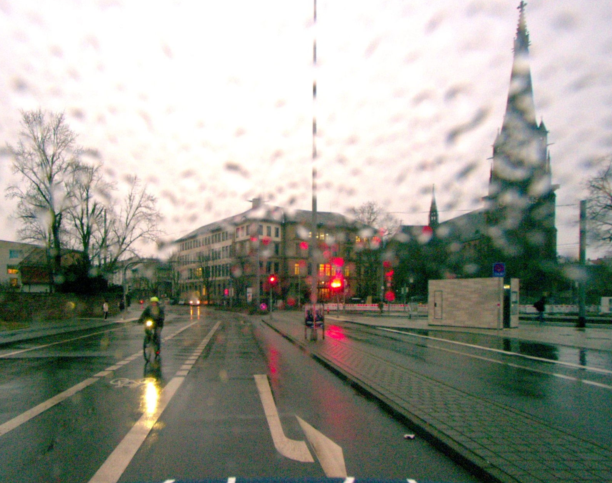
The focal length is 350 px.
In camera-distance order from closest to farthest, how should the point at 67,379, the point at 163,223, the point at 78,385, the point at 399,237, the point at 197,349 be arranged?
the point at 78,385, the point at 67,379, the point at 197,349, the point at 163,223, the point at 399,237

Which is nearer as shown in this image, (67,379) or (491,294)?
(67,379)

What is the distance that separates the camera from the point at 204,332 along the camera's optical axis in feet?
56.1

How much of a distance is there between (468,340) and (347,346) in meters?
11.8

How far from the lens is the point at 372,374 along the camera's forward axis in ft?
23.5

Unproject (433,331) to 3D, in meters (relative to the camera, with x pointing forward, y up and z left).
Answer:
(19.37, -4.76, -6.36)

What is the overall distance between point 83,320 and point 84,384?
23705mm

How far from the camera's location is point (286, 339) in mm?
13463

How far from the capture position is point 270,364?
863 cm

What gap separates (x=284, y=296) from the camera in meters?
73.8

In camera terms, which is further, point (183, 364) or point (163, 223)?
point (163, 223)

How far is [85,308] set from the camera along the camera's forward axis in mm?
29048

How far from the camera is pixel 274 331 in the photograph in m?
17.6

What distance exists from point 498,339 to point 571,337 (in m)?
4.45

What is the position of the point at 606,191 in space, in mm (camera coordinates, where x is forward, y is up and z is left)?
(54250, 5416, -36107)

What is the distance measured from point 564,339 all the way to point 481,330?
3763mm

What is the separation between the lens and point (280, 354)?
33.9 feet

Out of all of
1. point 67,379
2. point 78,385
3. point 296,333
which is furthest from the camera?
point 296,333

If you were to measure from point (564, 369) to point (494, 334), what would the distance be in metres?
11.3

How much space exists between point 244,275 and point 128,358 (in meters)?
61.5

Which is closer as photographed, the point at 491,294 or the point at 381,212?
the point at 491,294

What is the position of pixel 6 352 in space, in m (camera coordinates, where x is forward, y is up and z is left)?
(10.20, -3.79, 10.67)

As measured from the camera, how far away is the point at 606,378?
8966 millimetres
